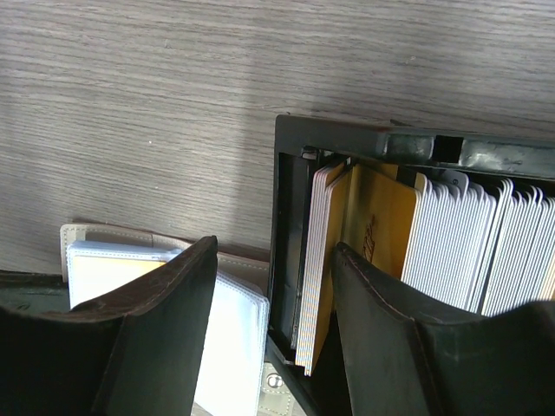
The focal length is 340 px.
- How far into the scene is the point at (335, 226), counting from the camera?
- It's 13.6 cm away.
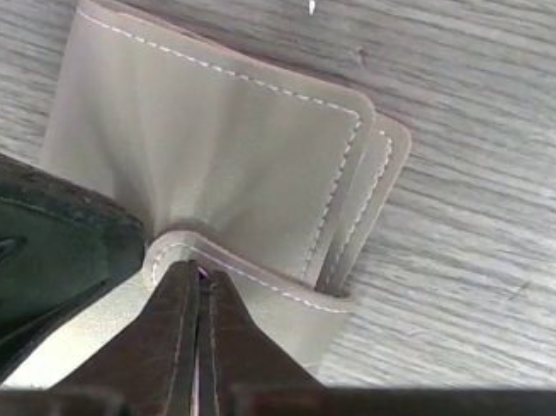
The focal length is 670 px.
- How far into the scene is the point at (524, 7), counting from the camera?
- It's 13.7 cm away.
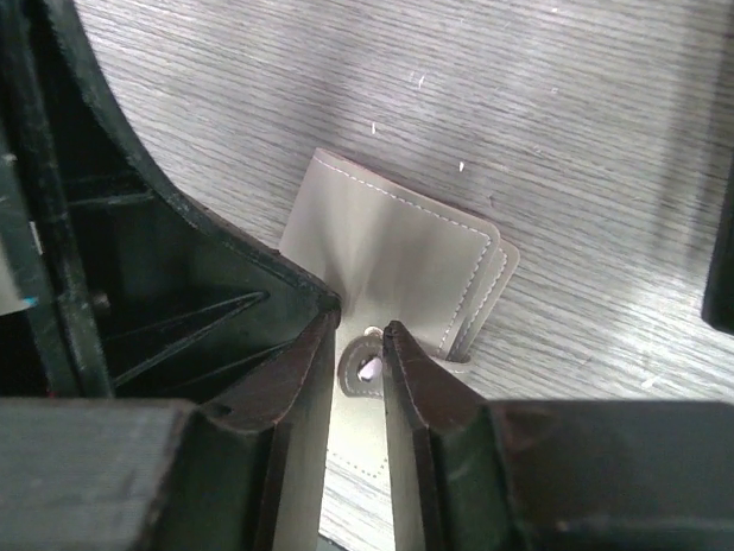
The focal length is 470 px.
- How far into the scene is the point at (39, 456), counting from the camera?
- It's 3.2 cm away.
